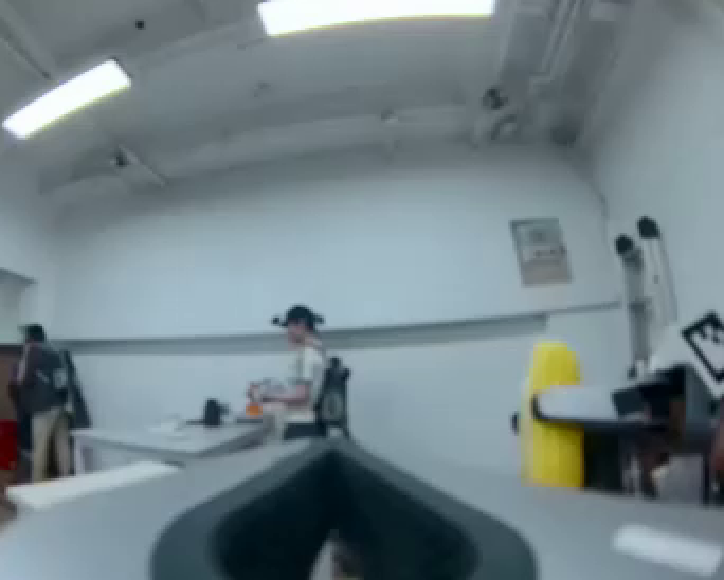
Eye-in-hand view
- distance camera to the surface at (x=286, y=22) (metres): 1.32
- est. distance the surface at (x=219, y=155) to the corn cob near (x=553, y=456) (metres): 3.15
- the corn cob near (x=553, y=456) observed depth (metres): 0.21
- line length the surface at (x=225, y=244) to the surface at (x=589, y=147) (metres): 3.41
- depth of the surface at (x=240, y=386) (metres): 2.44
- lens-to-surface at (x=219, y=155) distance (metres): 2.64
